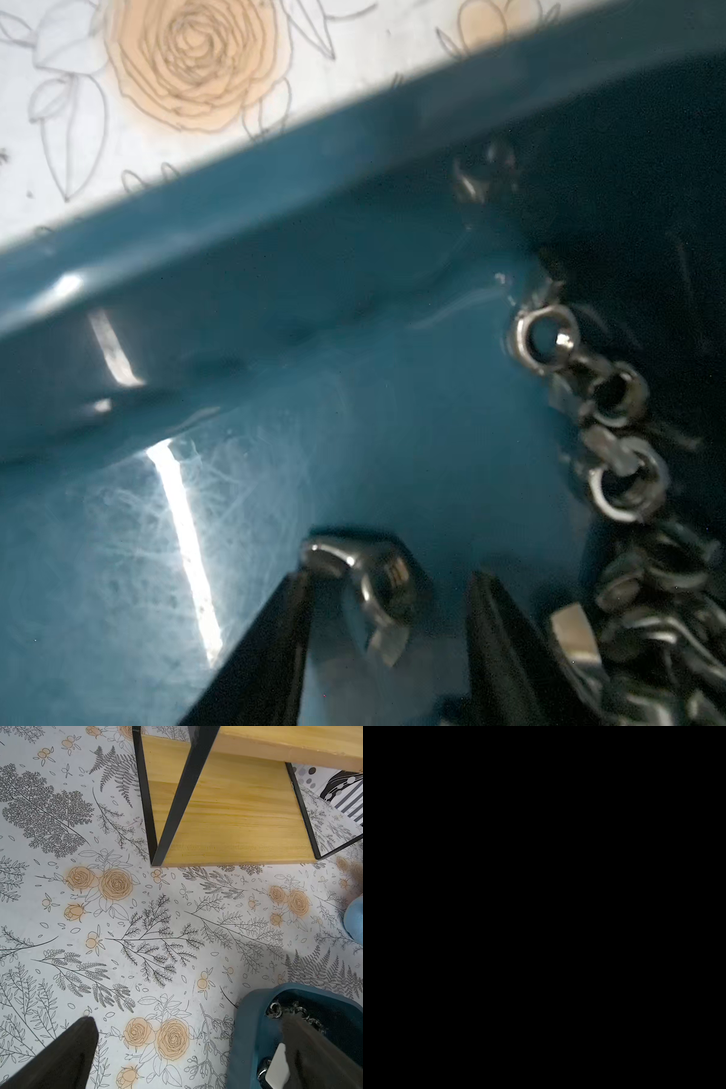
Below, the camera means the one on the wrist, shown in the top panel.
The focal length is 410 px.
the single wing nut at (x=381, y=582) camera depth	95 millimetres
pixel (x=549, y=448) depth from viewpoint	94 millimetres
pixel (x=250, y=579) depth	98 millimetres
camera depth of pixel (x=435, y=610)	98 millimetres
